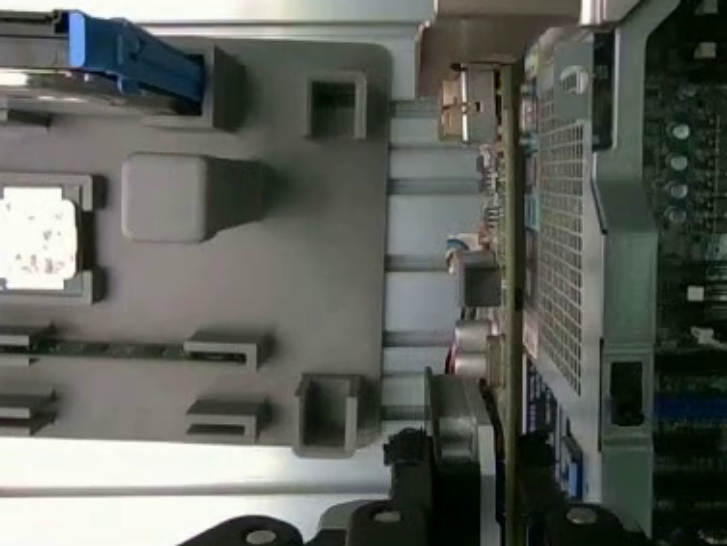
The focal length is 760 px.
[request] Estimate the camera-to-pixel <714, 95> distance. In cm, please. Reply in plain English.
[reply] Pixel <714, 95> lies at roughly 35.5 centimeters from the camera.
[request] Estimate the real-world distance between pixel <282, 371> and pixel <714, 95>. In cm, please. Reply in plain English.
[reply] The distance of pixel <282, 371> from pixel <714, 95> is about 25.9 centimeters.
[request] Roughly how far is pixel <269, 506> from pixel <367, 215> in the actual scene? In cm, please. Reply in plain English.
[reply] The distance from pixel <269, 506> to pixel <367, 215> is 16.4 centimeters.
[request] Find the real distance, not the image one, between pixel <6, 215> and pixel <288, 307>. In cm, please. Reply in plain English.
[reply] Taking depth into account, pixel <6, 215> and pixel <288, 307> are 14.4 centimeters apart.
